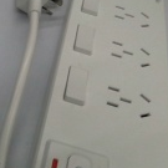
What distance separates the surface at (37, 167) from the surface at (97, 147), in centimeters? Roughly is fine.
4cm.

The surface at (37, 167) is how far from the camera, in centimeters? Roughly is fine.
15cm.

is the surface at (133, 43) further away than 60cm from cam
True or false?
False.

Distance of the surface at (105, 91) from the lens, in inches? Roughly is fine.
8in.

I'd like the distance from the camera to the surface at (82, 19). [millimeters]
228mm.

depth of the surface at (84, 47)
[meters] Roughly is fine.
0.21m.

